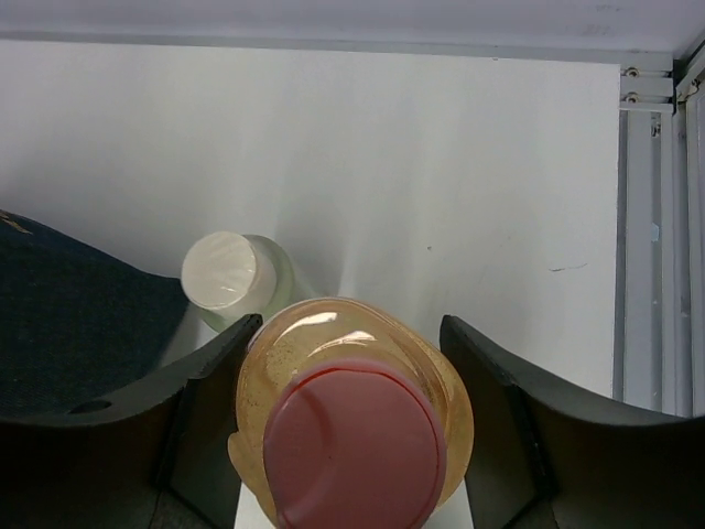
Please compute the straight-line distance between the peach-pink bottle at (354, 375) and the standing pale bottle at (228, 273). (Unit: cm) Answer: 16.5 centimeters
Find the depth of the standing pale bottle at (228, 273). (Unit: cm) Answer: 24.2 centimeters
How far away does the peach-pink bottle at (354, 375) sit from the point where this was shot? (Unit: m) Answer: 0.096 meters
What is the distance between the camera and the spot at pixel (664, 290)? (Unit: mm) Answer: 369 millimeters
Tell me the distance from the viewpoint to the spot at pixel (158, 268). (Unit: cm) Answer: 42.4 centimeters
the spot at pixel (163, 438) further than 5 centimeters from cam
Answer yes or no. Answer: yes
